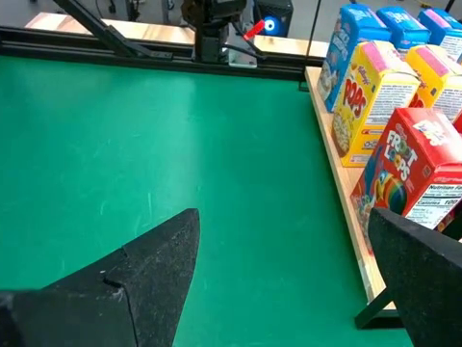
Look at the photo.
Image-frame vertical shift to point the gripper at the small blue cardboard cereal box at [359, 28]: Up.
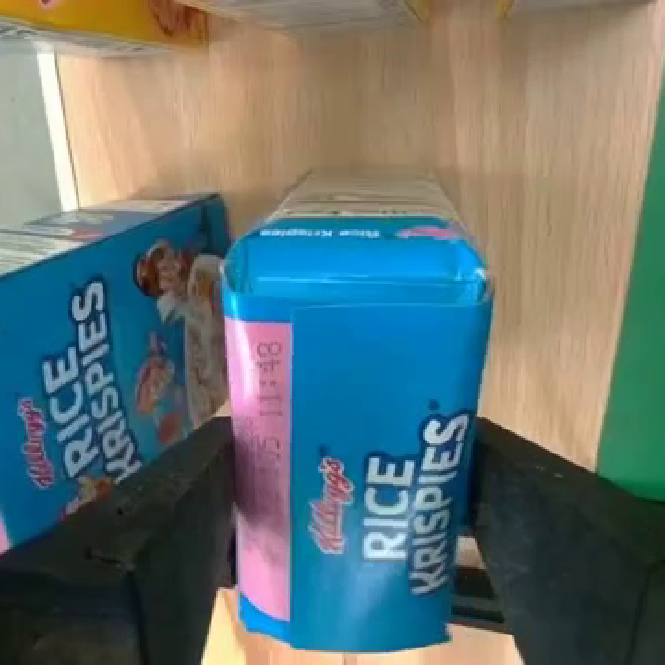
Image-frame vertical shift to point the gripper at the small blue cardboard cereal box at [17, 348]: Up.
